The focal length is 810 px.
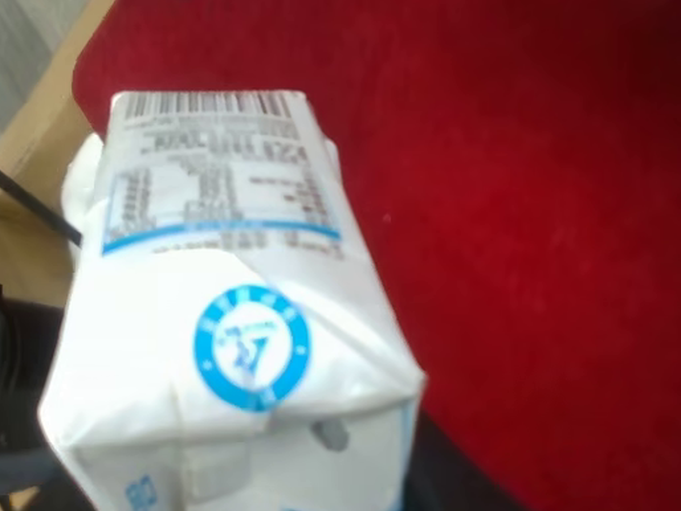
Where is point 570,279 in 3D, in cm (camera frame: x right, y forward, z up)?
(10.5, 37.2, -1.1)

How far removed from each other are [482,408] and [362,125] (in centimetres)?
16.2

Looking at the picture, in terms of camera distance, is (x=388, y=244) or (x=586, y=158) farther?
(x=388, y=244)

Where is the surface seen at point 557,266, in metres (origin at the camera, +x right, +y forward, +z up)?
(0.100, 0.376, -0.005)

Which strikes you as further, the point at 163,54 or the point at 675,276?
the point at 163,54

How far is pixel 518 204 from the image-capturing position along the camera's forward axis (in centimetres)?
39.0

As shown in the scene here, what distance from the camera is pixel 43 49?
161.1cm

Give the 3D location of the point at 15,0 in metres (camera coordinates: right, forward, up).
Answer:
(-0.669, 1.693, 0.524)

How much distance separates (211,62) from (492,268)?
0.219m

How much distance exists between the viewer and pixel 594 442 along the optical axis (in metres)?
0.357

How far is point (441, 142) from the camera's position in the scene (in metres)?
0.414

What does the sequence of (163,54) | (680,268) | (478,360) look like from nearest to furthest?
(680,268) → (478,360) → (163,54)

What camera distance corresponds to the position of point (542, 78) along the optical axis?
1.277ft

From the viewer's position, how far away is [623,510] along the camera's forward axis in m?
0.346

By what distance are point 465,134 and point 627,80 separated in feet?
0.258

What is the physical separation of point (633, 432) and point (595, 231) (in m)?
0.089

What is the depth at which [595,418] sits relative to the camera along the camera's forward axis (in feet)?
1.175

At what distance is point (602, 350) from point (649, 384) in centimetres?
2.4

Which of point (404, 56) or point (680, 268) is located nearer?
point (680, 268)

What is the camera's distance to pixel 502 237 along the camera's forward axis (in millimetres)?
393

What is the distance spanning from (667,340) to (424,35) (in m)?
0.194

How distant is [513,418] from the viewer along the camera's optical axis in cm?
37.9

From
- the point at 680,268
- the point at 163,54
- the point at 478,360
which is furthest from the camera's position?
the point at 163,54
